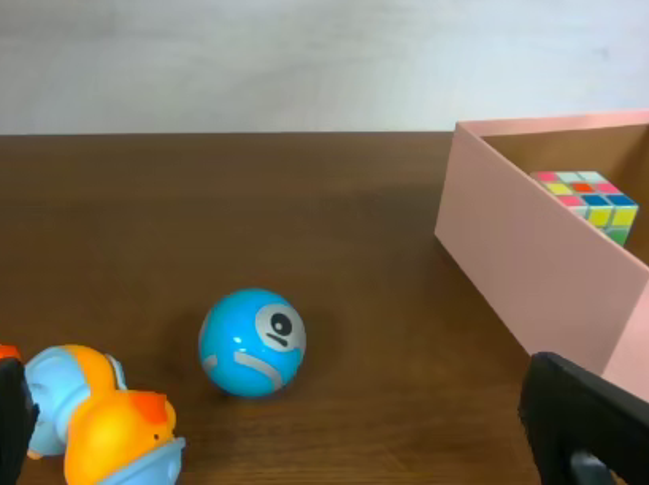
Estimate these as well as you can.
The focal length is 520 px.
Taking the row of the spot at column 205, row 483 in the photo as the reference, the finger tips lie above it.
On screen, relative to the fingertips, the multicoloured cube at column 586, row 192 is higher.
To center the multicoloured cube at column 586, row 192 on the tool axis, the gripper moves 0.23 m right and 0.09 m down.
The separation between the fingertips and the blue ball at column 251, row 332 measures 0.17 m.
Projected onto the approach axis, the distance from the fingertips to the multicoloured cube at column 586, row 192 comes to 0.27 m.
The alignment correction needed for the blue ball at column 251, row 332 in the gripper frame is 0.01 m left and 0.10 m down.
